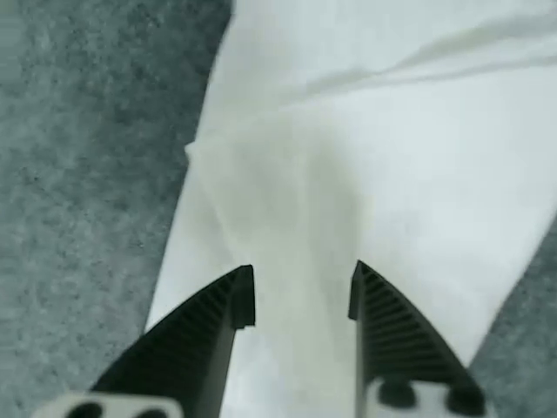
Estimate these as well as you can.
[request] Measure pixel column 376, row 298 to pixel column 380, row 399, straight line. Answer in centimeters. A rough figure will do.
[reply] ~4 cm
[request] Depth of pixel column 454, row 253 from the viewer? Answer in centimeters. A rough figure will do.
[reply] ~16 cm
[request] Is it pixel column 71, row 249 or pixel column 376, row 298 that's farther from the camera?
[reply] pixel column 71, row 249
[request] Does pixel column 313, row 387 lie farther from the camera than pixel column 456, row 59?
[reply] yep
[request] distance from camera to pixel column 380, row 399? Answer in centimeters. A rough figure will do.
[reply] ~7 cm
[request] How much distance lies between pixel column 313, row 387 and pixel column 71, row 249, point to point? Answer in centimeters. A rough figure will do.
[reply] ~12 cm
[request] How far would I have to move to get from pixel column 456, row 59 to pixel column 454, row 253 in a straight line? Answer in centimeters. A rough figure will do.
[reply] ~7 cm
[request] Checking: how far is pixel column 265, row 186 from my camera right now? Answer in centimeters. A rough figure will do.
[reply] ~16 cm
